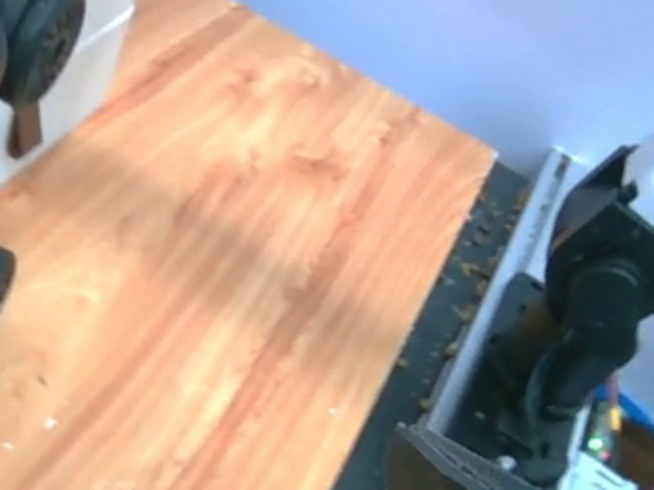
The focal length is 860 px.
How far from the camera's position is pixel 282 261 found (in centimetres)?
56.8

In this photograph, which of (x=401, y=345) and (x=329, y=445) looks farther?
(x=401, y=345)

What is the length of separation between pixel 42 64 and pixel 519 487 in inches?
9.91

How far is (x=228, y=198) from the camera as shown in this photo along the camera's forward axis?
591 mm

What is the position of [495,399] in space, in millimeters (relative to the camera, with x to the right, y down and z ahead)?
(100, 96, 553)

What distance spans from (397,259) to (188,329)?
0.187 m

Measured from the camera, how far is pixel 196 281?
52.1cm

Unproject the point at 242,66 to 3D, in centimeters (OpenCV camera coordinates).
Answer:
(-7.2, -14.4, 71.8)

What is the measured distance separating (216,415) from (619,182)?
241mm

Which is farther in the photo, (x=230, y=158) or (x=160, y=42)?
(x=160, y=42)

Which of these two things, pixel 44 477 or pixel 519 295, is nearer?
pixel 44 477

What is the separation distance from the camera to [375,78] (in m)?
0.858

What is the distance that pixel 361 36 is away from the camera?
0.843 metres

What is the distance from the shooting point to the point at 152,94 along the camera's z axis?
25.15 inches

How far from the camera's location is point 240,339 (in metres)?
0.502

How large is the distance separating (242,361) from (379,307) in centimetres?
12.2

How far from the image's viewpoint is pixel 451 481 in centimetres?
12.1

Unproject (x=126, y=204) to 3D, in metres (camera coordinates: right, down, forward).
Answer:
(-0.128, -0.027, 0.543)

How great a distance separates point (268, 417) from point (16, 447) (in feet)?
0.466

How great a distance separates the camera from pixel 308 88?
2.416 ft

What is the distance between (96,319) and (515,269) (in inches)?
13.28

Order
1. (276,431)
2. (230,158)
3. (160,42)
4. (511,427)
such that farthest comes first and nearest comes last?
1. (160,42)
2. (230,158)
3. (511,427)
4. (276,431)

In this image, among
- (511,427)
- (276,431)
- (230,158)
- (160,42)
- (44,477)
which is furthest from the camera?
(160,42)
